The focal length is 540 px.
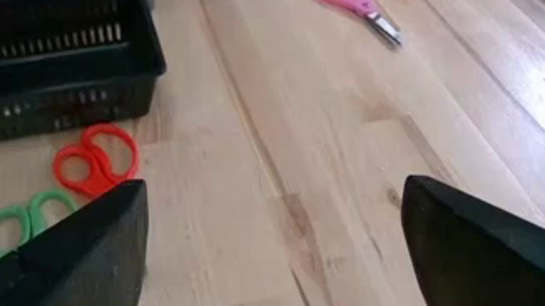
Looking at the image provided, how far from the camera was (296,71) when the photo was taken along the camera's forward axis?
440mm

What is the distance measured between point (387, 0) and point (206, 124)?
23.5 centimetres

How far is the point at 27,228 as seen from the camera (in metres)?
0.322

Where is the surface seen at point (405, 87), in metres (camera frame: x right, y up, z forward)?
(0.105, 0.052, 0.439)

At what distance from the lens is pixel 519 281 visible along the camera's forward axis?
74mm

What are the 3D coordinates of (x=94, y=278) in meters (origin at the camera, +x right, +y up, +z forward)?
(-0.024, -0.017, 0.074)

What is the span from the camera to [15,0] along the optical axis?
1.266 feet

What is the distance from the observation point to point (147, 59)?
38.8 cm

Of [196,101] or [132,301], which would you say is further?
[196,101]

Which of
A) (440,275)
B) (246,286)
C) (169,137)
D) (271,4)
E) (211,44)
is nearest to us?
(440,275)

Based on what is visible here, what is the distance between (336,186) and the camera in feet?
1.211

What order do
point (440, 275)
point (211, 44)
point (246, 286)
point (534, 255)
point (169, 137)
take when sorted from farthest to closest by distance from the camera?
point (211, 44)
point (169, 137)
point (246, 286)
point (440, 275)
point (534, 255)

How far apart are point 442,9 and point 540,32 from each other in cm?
8.9

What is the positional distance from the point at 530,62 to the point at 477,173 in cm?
14.7

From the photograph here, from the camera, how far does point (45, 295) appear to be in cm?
6.2

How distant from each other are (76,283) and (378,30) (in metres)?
0.447

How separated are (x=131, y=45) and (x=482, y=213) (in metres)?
0.384

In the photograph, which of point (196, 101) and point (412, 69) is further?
point (412, 69)

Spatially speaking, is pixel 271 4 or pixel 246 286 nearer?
pixel 246 286

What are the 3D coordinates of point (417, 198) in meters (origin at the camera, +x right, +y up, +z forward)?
(0.026, -0.008, 0.103)

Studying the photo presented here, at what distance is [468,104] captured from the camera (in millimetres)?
433

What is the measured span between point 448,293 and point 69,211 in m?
0.289

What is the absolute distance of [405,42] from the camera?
47.7cm
